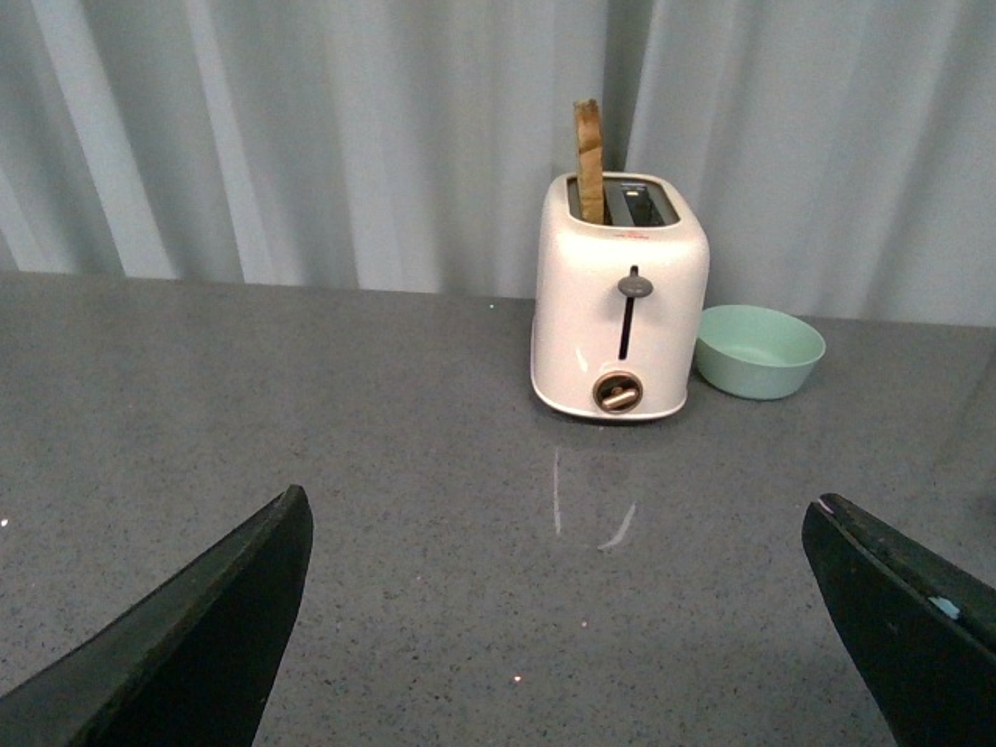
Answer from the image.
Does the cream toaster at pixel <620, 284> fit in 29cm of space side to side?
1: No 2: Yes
2
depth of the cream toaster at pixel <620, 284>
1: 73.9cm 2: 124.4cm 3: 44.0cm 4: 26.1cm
3
